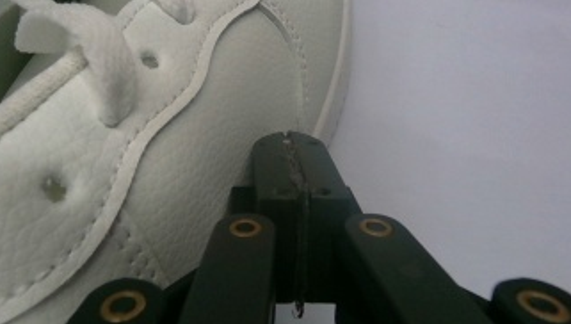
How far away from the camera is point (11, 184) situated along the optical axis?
0.06 metres

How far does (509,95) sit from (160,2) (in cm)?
14.2

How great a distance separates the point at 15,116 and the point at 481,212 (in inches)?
5.95

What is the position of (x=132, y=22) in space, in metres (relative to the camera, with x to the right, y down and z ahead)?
(-0.037, -0.033, 0.088)

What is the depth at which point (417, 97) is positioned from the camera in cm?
16.5

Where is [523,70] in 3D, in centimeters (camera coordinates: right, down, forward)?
(9.8, -3.8, 16.7)

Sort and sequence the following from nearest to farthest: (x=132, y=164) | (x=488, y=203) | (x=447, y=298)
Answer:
(x=447, y=298), (x=132, y=164), (x=488, y=203)

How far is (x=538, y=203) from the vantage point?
0.497ft

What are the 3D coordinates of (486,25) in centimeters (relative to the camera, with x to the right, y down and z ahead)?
(8.7, -6.0, 17.3)

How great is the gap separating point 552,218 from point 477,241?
0.03m

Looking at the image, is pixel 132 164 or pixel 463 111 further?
pixel 463 111

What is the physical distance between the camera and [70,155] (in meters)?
0.07

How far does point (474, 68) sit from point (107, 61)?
14.9cm

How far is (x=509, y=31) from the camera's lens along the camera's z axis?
0.17 m

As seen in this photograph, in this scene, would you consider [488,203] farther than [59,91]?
Yes

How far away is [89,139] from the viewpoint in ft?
0.24

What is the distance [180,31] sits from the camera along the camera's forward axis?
9.3 cm

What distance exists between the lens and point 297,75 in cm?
13.1

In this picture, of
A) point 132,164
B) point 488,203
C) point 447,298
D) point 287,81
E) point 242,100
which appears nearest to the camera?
point 447,298

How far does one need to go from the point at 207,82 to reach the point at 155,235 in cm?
3.8

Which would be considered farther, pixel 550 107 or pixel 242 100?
pixel 550 107

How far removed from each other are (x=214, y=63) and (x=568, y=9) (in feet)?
0.54

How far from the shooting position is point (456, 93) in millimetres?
165
